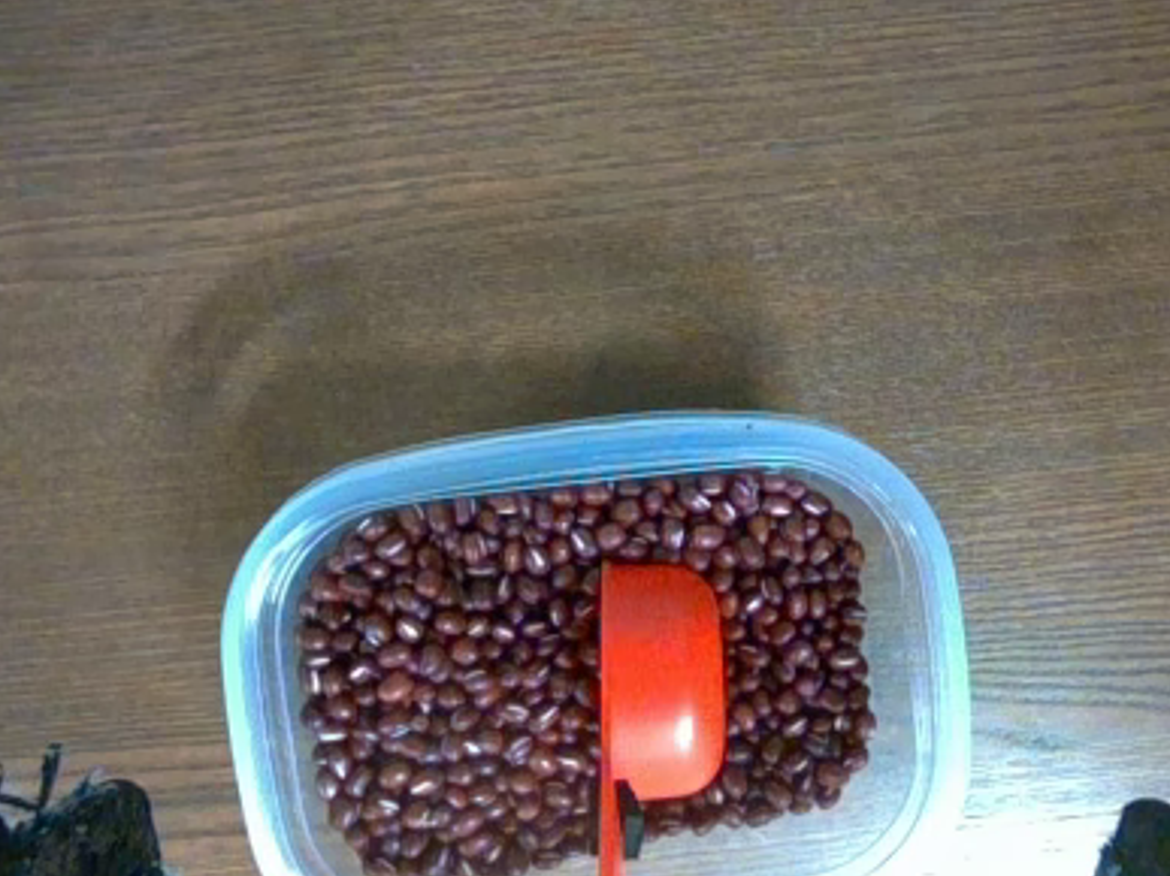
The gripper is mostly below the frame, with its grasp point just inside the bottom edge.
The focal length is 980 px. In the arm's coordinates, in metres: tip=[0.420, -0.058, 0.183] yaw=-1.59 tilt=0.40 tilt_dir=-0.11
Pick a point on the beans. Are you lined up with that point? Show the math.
Beans: pixel (439, 696)
Going straight down, the gripper lands at: (622, 624)
Gap right in the image ≈ -0.042 m
Gap up in the image ≈ -0.019 m
Image right, in the arm's axes = (cos(yaw), sin(yaw)) = (cos(-1.59), sin(-1.59)) = (-0.019, -1.000)
Image up, in the arm's axes = (-sin(yaw), cos(yaw)) = (1.000, -0.019)
Move = gap right · image right + gap up · image up = -0.042 · (-0.019, -1.000) + (-0.019) · (1.000, -0.019) = (-0.018, 0.042) m
New position = tip + move = (0.420, -0.058) + (-0.018, 0.042) = (0.402, -0.016) m
Distance to move = √((-0.018)² + 0.042²) = 0.046 m
Lined up (within 0.02 m)? 0.046 ≥ 0.02, so no
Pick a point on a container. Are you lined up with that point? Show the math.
Container: pixel (896, 820)
Going straight down, the gripper lands at: (622, 624)
Gap right in the image ≈ 0.065 m
Gap up in the image ≈ -0.048 m
Image right, in the arm's axes = (cos(yaw), sin(yaw)) = (cos(-1.59), sin(-1.59)) = (-0.019, -1.000)
Image up, in the arm's axes = (-sin(yaw), cos(yaw)) = (1.000, -0.019)
Move = gap right · image right + gap up · image up = 0.065 · (-0.019, -1.000) + (-0.048) · (1.000, -0.019) = (-0.049, -0.064) m
New position = tip + move = (0.420, -0.058) + (-0.049, -0.064) = (0.371, -0.122) m
Distance to move = √((-0.049)² + (-0.064)²) = 0.081 m
Lined up (within 0.02 m)? 0.081 ≥ 0.02, so no
